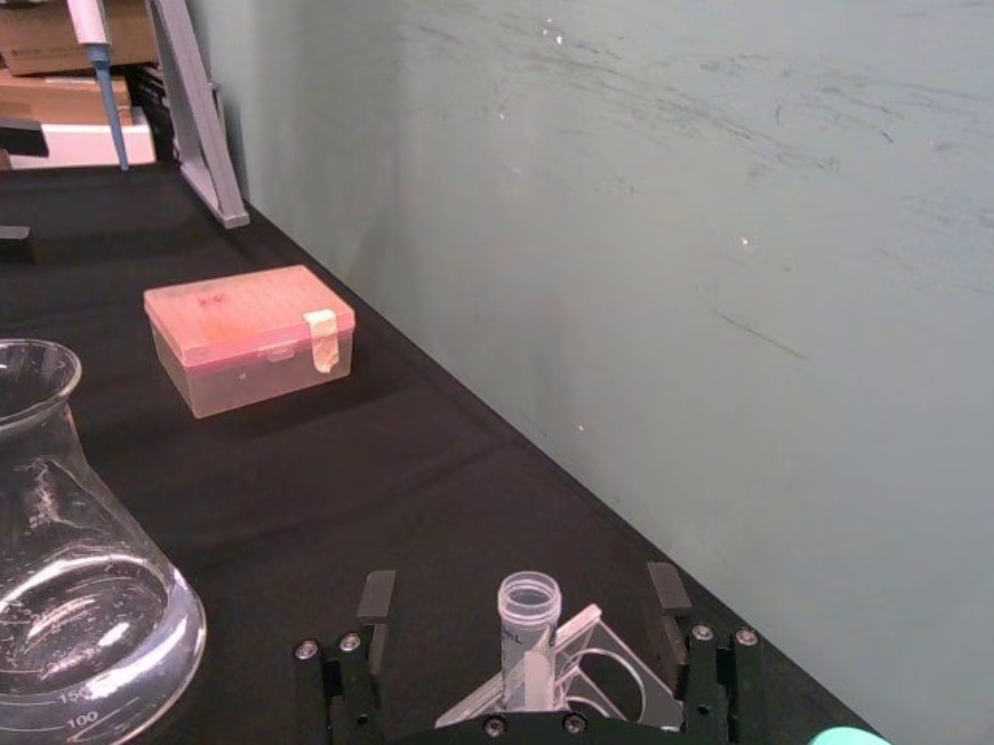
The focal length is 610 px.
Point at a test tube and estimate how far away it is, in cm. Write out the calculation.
Location: (530, 601)
Edges: (502, 641), (555, 641)
Size in the image = 555 - 502 = 53 px
Actual size ~ 1.6 cm
Distance from the camera = focal length * actual size / size in the image = 610 * 1.6 / 53 = 18.4 cm
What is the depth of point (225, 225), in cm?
61.9
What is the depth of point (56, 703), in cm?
21.0
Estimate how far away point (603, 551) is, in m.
0.35
